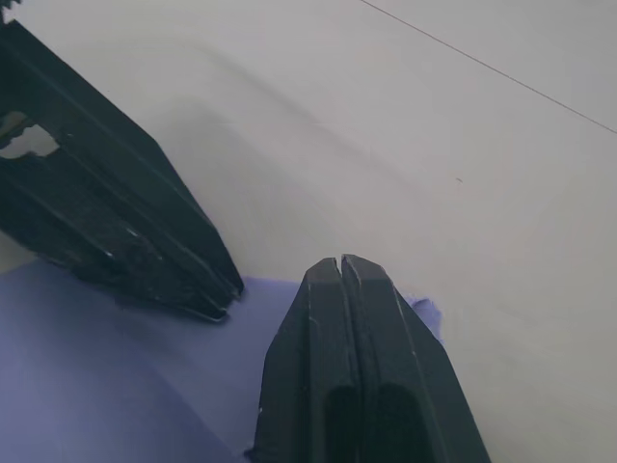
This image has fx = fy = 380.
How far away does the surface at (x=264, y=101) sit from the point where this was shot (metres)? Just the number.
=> 0.157
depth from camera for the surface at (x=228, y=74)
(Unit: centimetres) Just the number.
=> 16.6
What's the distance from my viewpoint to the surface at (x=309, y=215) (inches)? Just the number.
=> 4.9
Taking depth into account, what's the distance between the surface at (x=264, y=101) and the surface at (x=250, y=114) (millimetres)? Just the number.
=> 10
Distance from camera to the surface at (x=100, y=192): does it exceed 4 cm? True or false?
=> True.
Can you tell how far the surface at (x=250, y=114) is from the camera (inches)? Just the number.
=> 6.0
